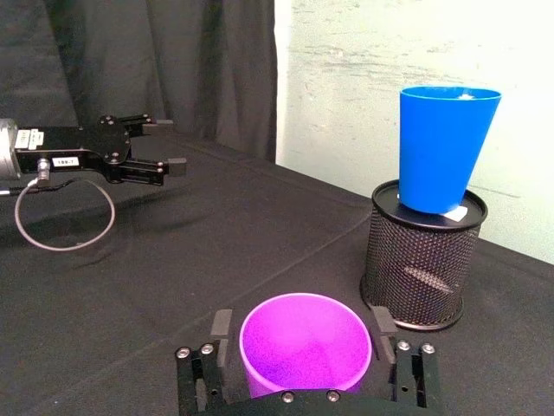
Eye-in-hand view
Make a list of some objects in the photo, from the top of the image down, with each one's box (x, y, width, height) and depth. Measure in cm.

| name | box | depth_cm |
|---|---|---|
| blue cup | [399, 86, 102, 128] | 21.1 |
| black mesh basket | [361, 181, 125, 149] | 24.7 |

